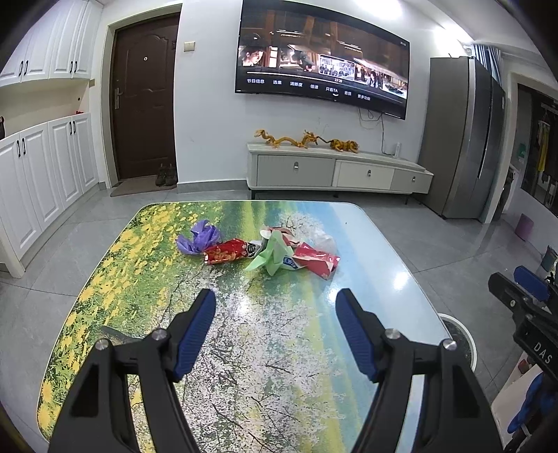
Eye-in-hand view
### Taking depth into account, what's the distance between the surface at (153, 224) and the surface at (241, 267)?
25.0 cm

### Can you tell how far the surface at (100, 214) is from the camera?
138.6 cm

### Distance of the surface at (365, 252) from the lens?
38.0 cm

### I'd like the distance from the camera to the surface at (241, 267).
33.4 cm

